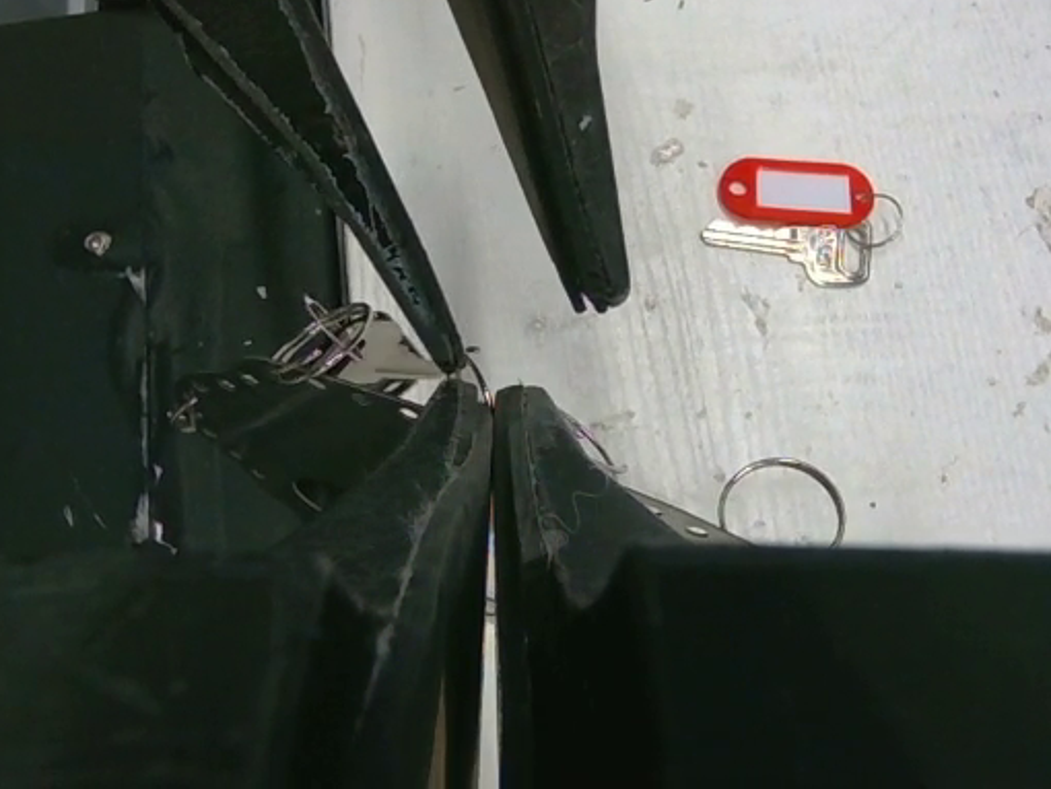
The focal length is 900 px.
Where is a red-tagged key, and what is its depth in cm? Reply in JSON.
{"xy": [786, 192], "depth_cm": 28.8}
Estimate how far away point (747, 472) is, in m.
0.27
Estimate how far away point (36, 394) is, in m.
0.28
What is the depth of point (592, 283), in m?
0.14
